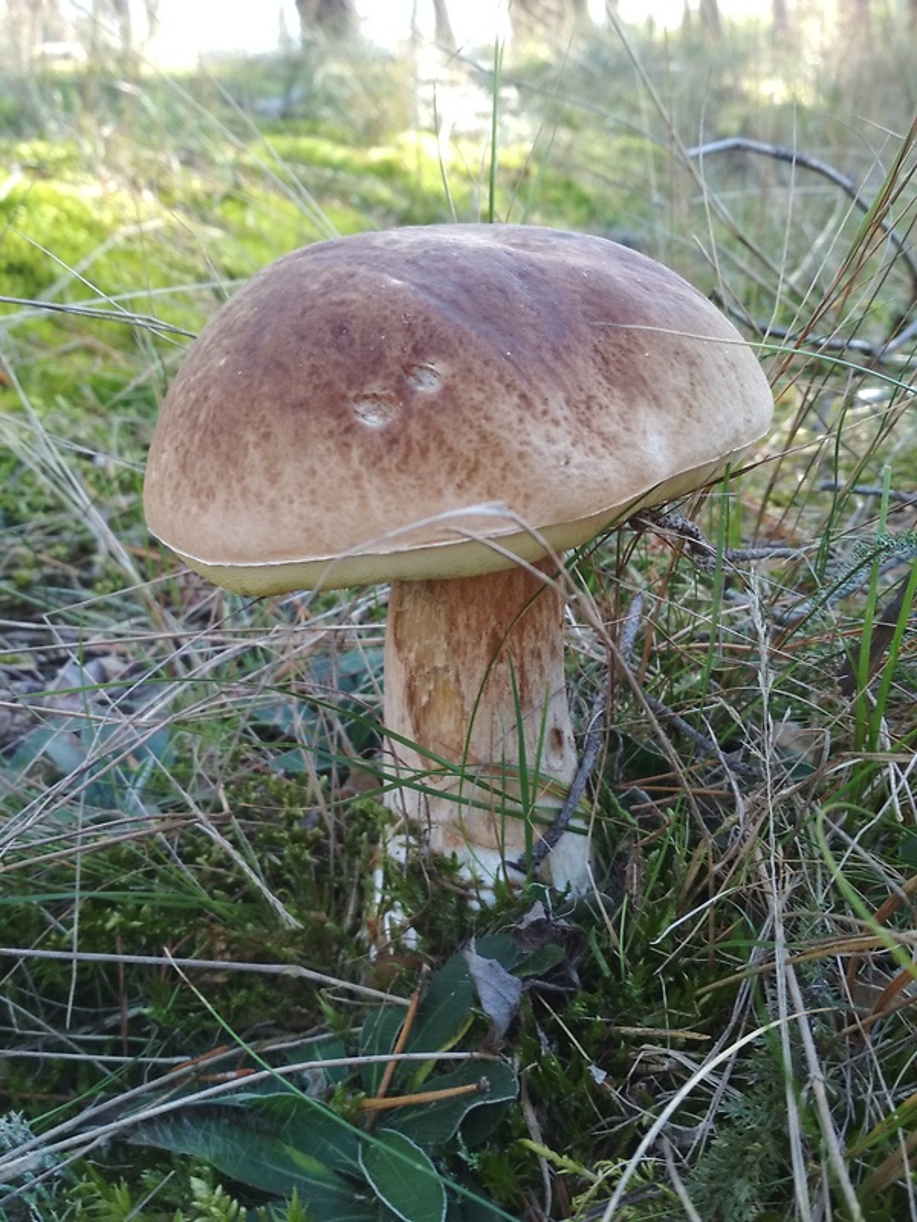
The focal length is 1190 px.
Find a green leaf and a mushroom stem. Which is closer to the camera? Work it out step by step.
Green leaf: at (460, 1106), depth ~ 23.9 cm
Mushroom stem: at (480, 723), depth ~ 27.5 cm
Comparison: 23.9 < 27.5
Closer: green leaf
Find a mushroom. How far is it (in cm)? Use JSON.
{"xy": [453, 481], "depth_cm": 21.1}
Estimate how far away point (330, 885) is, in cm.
31.4
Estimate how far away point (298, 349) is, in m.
0.225
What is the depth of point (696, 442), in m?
0.226
